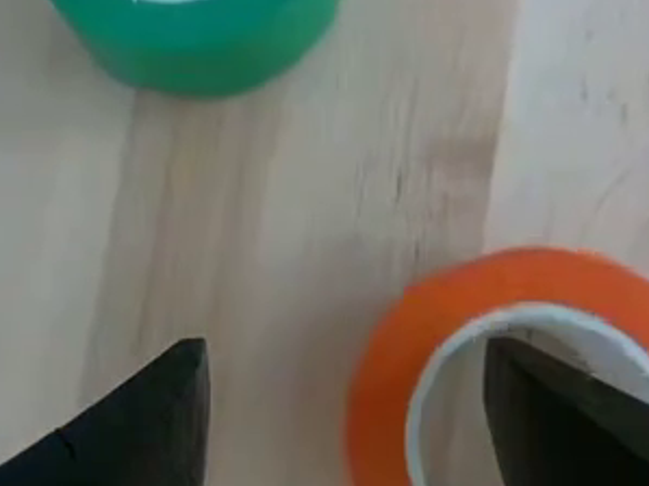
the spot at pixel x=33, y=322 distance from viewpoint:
142 millimeters
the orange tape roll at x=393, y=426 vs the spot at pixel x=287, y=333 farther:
The spot at pixel x=287, y=333
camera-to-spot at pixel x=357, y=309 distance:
139 millimeters
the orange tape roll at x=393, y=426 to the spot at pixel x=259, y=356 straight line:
37 millimeters
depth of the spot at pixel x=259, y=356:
139 millimeters
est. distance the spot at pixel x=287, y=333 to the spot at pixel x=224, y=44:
56 millimeters
